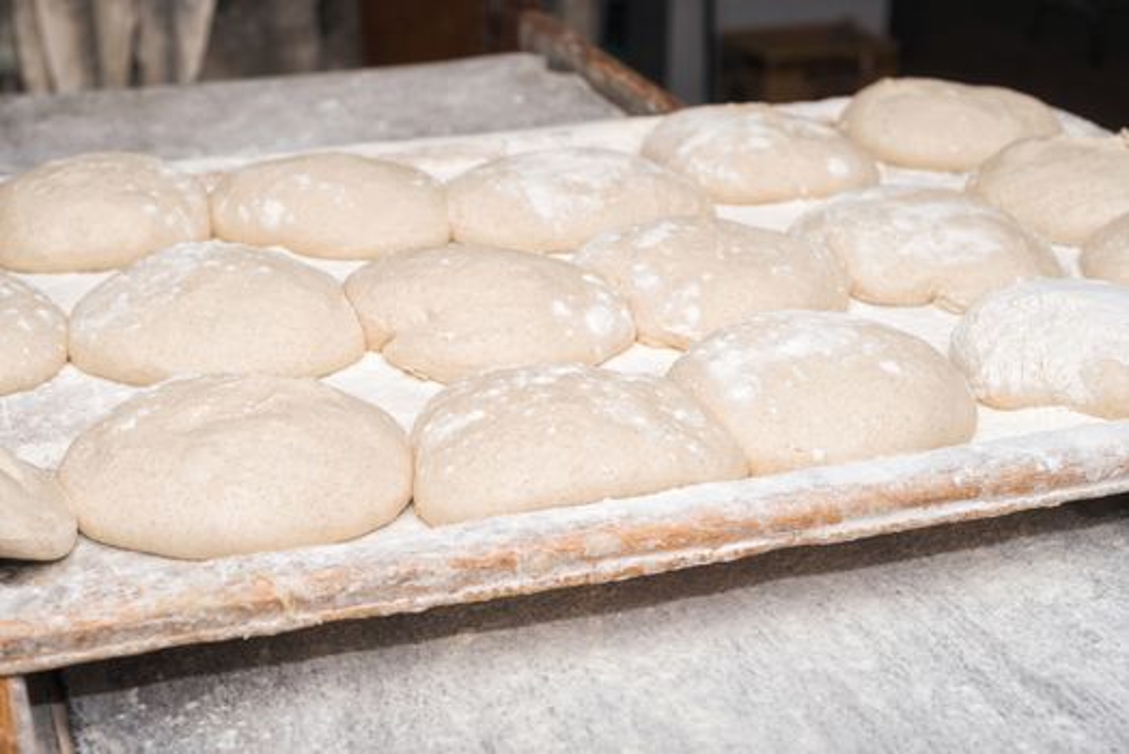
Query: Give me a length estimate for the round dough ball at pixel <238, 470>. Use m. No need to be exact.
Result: around 0.2 m
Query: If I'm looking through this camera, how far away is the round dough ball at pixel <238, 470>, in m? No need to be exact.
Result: 1.2 m or so.
